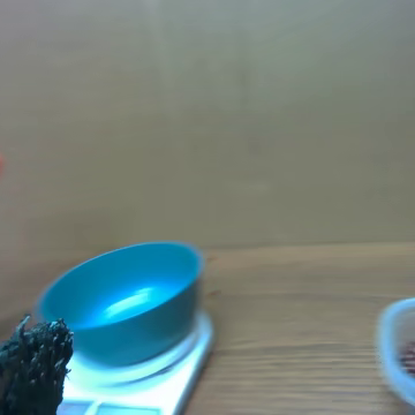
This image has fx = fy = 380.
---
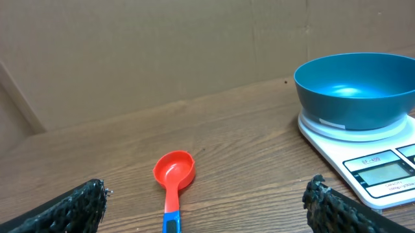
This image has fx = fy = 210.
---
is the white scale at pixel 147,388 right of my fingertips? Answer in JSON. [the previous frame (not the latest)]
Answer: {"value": false}
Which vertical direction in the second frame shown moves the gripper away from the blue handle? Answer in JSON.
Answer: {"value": "up"}
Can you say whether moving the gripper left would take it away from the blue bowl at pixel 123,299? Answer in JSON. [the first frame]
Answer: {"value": false}
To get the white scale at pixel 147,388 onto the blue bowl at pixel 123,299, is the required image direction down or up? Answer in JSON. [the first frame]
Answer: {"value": "up"}
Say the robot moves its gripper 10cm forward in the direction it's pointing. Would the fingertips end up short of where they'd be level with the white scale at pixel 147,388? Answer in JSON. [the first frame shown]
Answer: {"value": true}
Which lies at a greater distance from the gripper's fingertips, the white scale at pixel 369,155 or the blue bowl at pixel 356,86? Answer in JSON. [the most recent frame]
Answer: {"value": "blue bowl"}
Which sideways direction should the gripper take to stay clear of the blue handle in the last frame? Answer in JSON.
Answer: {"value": "right"}
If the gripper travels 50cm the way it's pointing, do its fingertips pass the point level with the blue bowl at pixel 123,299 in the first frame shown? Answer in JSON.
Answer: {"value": true}
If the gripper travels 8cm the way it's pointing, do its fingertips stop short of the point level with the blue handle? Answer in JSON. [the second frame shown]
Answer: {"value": true}
